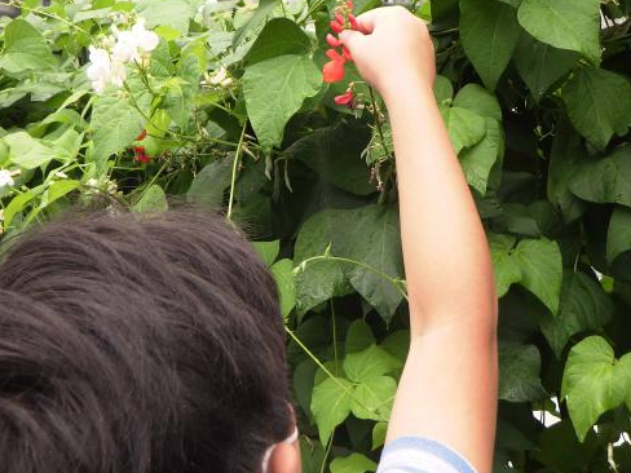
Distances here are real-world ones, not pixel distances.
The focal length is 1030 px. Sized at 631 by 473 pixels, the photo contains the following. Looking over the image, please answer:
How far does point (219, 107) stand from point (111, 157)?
300 millimetres

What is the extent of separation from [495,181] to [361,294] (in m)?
0.19

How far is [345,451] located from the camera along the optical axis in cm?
120

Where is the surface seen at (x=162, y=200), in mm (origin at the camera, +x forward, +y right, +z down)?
(1321, -196, -45)

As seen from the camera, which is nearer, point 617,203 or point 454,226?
point 454,226

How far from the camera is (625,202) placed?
1072 mm

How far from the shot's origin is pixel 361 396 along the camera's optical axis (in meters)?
1.13

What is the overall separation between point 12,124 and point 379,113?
1.09m

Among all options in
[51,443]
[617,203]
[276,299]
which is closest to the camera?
[51,443]

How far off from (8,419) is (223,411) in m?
0.12

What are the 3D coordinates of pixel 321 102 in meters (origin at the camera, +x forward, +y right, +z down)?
(1.24, 0.01, -0.16)

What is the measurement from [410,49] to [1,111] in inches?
48.5

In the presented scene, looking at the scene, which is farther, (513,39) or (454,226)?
(513,39)

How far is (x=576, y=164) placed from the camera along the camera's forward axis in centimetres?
113

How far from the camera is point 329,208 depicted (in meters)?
1.22

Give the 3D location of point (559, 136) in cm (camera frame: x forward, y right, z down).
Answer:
(116, 28, -11)

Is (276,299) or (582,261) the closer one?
(276,299)

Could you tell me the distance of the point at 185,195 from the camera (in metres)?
1.41

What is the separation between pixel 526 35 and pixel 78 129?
2.63ft

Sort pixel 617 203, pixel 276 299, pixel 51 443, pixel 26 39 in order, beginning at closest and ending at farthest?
pixel 51 443 → pixel 276 299 → pixel 617 203 → pixel 26 39

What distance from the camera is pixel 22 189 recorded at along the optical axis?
1630 millimetres

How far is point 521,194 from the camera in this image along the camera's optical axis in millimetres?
1187

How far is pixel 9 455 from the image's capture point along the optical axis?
0.53 meters
